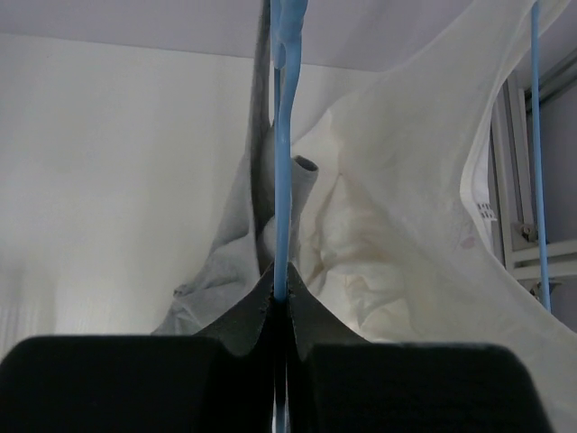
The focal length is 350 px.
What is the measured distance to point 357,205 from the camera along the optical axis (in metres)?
0.48

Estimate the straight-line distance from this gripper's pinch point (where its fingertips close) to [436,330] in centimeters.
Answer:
24.6

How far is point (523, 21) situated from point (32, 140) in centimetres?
62.4

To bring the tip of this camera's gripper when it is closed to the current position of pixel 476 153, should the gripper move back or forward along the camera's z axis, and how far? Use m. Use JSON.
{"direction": "forward", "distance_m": 0.127}

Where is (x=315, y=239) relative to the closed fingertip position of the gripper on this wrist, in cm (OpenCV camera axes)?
(4.1, 0.7, 33.5)

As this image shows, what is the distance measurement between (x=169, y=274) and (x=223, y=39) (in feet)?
1.20

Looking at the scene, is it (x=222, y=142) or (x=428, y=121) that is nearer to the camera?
(x=428, y=121)

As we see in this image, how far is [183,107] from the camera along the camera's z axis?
1.822ft

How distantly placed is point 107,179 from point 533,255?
59.5 cm

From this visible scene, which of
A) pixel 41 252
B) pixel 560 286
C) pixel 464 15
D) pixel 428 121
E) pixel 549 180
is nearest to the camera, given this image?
pixel 464 15

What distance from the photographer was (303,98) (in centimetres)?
56.8

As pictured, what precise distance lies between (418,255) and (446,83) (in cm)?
15.8

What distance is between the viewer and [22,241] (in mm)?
499

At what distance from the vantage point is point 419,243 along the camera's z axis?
1.078 ft

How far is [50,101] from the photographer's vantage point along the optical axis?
1.801 ft

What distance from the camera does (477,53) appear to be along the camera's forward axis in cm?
26.3

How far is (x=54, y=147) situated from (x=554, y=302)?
0.75 metres

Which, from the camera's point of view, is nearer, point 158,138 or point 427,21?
point 427,21

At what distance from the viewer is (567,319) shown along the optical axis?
45.5 centimetres

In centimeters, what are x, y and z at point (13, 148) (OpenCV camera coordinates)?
(-41.7, -10.8, 53.0)

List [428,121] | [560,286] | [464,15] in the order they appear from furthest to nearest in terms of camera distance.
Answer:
[560,286], [428,121], [464,15]

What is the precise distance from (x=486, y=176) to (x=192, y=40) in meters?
0.47

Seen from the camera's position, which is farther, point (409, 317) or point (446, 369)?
point (409, 317)

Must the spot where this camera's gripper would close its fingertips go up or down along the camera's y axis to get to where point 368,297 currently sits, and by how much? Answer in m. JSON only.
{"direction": "down", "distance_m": 0.072}

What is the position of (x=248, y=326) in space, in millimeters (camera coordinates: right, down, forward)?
(-10, 25, 84)

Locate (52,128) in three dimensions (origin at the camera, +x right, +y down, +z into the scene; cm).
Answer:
(-36.4, -14.0, 53.9)

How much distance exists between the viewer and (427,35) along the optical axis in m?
0.50
